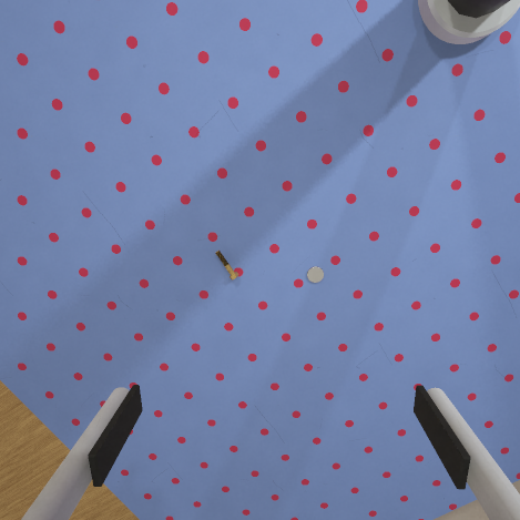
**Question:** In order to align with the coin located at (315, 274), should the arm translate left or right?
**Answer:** right

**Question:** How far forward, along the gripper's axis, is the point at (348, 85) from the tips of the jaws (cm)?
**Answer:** 26.4 centimetres

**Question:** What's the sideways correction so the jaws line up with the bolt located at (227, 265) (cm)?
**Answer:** 5.3 centimetres left

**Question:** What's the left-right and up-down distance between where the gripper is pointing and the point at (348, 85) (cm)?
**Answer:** 7.1 centimetres right; 15.3 centimetres up

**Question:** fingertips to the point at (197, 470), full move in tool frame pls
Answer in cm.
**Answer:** 10.4 centimetres left; 32.4 centimetres down; 26.3 centimetres forward

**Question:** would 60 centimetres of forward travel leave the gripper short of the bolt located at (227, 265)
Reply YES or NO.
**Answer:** NO

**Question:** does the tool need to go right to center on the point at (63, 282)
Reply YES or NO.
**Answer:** NO

